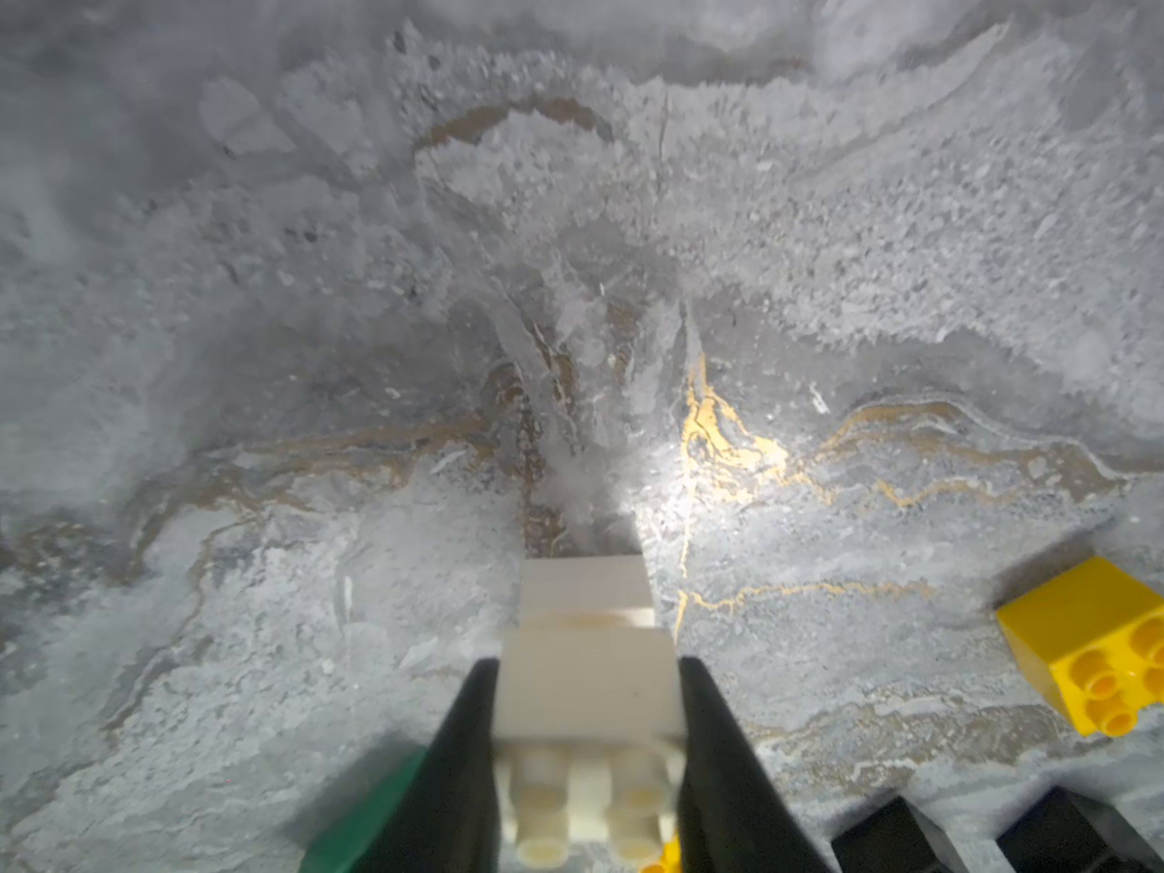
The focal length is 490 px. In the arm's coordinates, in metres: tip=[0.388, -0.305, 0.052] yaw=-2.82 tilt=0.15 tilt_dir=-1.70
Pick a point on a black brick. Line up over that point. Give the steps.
Black brick: at (893, 836)
Going straight down, the gripper lands at: (594, 696)
Gap right in the picture ~ 0.102 m
Gap up in the picture ~ -0.099 m
Picture right, in the arm's axes = (cos(yaw), sin(yaw)) = (cos(-2.82), sin(-2.82)) = (-0.949, -0.316)
Picture up, in the arm's axes = (-sin(yaw), cos(yaw)) = (0.316, -0.949)
Move = gap right * picture right + gap up * picture up = 0.102 * (-0.949, -0.316) + (-0.099) * (0.316, -0.949) = (-0.128, 0.062) m
New position = tip + move = (0.388, -0.305) + (-0.128, 0.062) = (0.260, -0.243) m
Length of the move = sqrt((-0.128)**2 + 0.062**2) = 0.142 m
Already lined up (within 0.02 m)? 0.142 >= 0.02, so no
